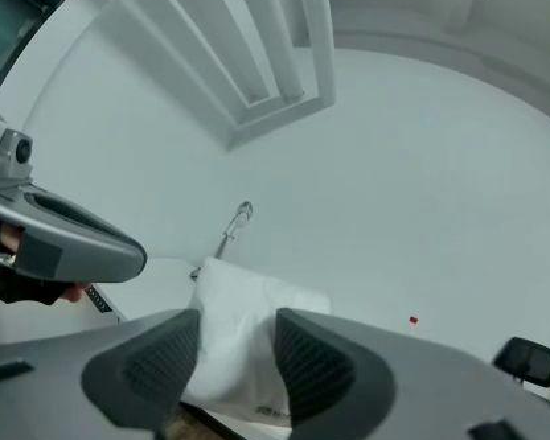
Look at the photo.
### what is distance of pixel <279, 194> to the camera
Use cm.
100 centimetres or so.

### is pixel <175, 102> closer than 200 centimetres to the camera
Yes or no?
yes

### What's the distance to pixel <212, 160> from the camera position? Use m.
Roughly 1.04 metres.

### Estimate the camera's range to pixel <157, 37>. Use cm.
Pixel <157, 37> sits about 53 centimetres away.

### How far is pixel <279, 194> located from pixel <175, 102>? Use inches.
26 inches

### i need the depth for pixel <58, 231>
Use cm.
Close to 7 centimetres.

